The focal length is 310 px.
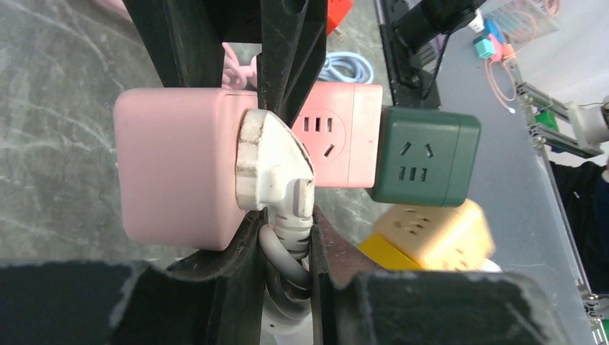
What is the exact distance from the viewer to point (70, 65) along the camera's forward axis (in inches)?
10.21

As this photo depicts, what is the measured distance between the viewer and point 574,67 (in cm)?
168.5

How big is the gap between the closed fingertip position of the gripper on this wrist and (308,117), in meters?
0.05

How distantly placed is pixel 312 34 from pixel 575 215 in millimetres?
1277

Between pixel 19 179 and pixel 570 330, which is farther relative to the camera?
pixel 570 330

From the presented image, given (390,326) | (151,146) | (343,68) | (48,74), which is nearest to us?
(390,326)

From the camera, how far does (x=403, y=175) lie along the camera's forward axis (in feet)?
0.58

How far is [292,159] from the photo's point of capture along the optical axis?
0.329ft

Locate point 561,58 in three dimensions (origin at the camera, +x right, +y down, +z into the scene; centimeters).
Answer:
(135.6, -60.9, 161.3)

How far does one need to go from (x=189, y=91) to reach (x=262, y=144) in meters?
0.02

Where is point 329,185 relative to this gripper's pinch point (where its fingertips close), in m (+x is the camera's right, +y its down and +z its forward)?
(0.021, -0.011, 0.027)

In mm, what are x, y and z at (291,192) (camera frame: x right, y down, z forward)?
(-4, 6, 101)

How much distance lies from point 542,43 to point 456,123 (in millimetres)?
1815

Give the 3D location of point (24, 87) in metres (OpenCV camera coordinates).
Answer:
(-0.216, -0.067, 0.238)

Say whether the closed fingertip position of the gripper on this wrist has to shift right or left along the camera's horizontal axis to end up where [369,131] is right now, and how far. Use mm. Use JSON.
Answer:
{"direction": "right", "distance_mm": 42}

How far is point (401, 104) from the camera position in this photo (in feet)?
1.64

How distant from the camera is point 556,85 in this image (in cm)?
185.2

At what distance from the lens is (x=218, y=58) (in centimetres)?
15.6

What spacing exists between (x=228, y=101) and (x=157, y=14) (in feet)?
0.19

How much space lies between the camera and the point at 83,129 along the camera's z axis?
252 mm

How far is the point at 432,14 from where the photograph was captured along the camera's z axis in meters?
0.48

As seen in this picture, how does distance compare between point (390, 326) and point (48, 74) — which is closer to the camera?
point (390, 326)

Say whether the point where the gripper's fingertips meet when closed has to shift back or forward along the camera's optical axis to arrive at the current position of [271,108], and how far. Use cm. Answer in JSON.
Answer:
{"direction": "back", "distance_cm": 2.6}

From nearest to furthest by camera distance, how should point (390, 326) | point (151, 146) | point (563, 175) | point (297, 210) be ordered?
1. point (390, 326)
2. point (151, 146)
3. point (297, 210)
4. point (563, 175)

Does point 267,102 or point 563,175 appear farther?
point 563,175

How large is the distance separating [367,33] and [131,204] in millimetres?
519

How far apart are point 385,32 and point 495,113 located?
1.167ft
